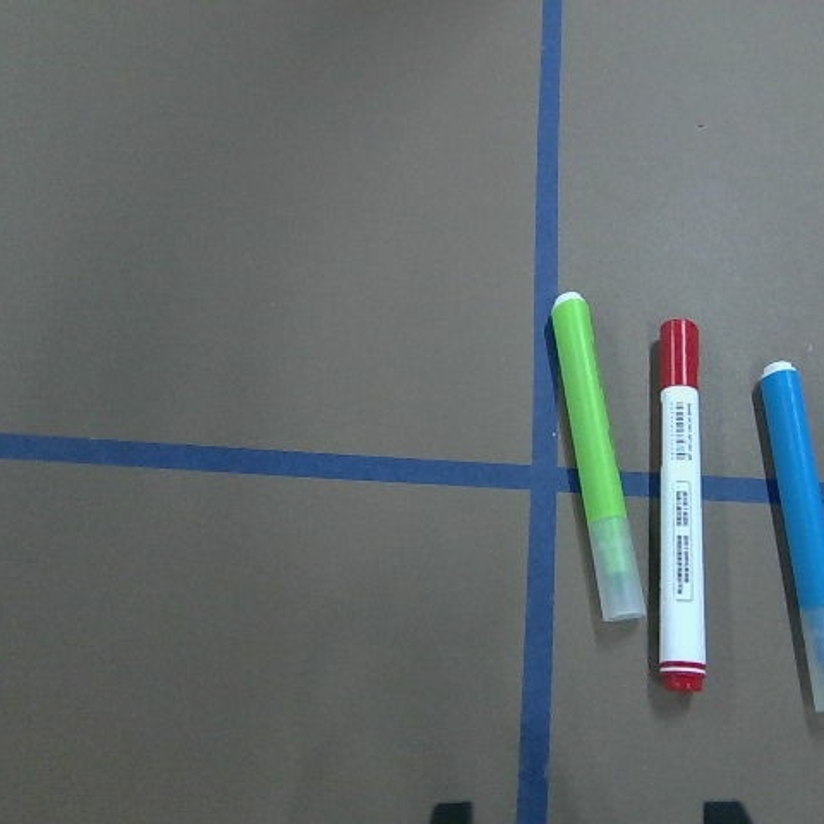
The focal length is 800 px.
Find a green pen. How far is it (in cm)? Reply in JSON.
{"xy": [601, 484], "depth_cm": 29.4}
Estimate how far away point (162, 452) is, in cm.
30.0
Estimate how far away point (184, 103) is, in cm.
36.9
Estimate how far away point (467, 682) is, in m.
0.27
